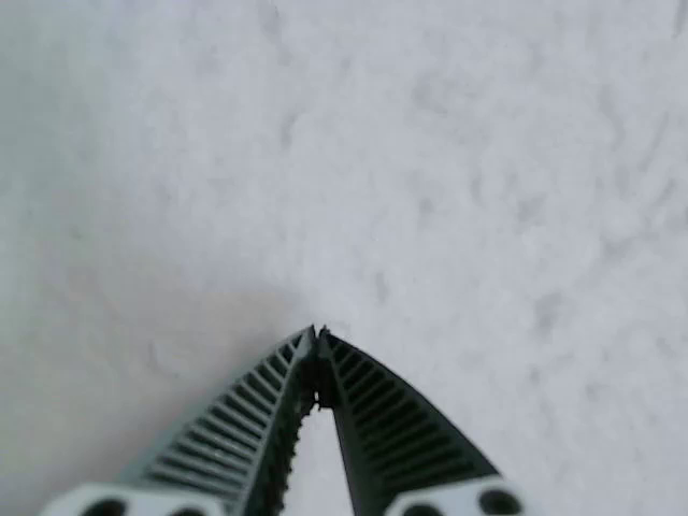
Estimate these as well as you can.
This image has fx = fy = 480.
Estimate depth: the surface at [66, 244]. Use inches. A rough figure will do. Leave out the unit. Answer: 5
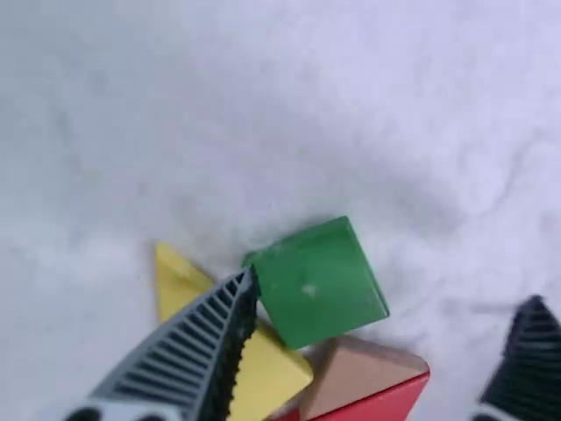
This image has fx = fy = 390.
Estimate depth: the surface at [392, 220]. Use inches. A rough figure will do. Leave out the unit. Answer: 5
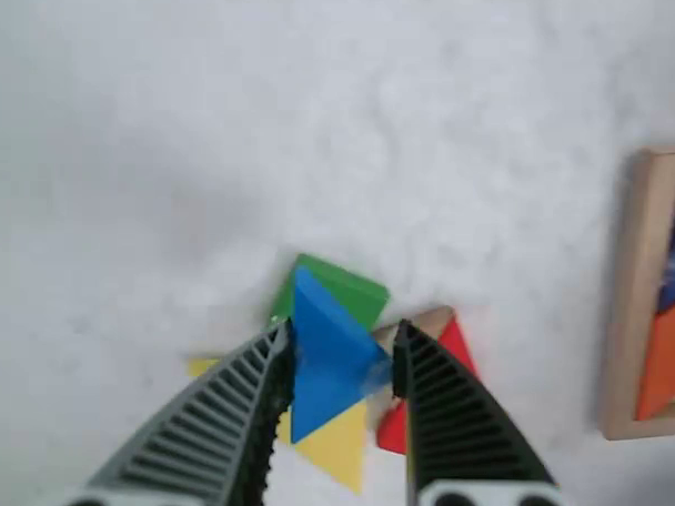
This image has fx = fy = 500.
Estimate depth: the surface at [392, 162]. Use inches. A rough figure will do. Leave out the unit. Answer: 6
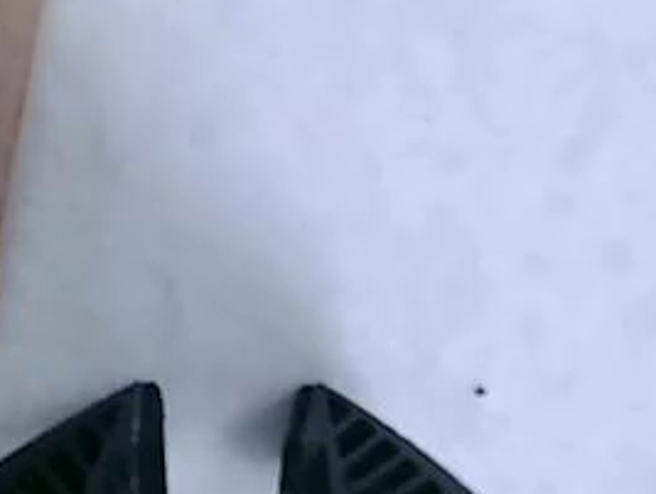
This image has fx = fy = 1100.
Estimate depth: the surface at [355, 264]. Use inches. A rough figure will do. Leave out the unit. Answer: 5
